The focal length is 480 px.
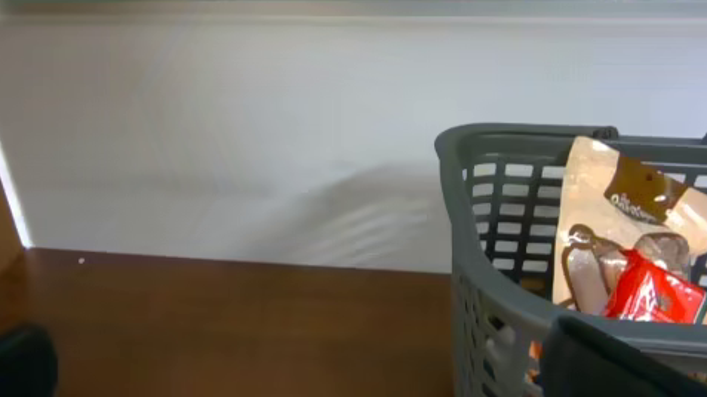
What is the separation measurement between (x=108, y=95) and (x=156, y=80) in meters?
0.075

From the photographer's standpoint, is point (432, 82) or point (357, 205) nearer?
point (432, 82)

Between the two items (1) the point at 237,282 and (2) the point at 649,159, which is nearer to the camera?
(2) the point at 649,159

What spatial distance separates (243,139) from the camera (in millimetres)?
653

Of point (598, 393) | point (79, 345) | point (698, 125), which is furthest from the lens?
point (698, 125)

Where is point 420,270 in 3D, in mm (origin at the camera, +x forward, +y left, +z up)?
(740, -98, -107)

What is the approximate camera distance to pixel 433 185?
67.5 centimetres

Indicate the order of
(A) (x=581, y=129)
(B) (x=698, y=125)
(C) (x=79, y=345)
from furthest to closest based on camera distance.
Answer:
(B) (x=698, y=125) > (C) (x=79, y=345) > (A) (x=581, y=129)

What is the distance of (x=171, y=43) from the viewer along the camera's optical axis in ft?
1.957

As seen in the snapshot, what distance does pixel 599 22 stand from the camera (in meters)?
0.573

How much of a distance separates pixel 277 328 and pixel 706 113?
1.940 feet

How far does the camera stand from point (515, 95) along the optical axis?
61.3 cm

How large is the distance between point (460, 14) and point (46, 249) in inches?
28.35

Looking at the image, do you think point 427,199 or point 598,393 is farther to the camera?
point 427,199

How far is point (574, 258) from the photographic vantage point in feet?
1.425

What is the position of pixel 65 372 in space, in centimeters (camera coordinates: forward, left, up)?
(54.0, 33.6, -20.4)

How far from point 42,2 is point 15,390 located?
68.9 cm

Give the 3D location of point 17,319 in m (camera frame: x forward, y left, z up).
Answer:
(0.609, 0.451, -0.163)

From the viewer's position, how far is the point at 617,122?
0.625 meters

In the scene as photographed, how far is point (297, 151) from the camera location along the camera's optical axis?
2.160 feet

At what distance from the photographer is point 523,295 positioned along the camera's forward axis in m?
0.273

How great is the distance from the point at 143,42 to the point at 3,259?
0.420 meters

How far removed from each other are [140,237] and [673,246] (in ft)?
2.233
